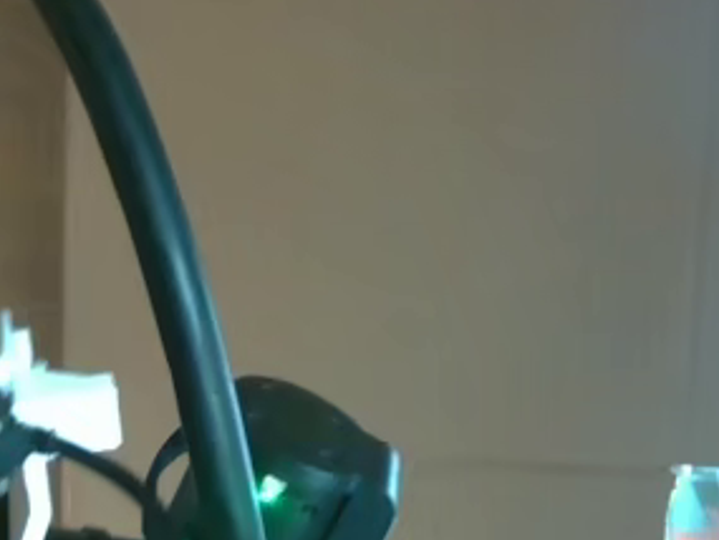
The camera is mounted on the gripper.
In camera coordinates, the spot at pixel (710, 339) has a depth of 825 millimetres.
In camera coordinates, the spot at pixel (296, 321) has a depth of 849 millimetres.
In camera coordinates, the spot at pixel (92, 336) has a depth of 871 millimetres.
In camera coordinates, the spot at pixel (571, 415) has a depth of 839 millimetres.
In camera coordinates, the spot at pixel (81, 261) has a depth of 865 millimetres.
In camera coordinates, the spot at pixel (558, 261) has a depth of 828 millimetres.
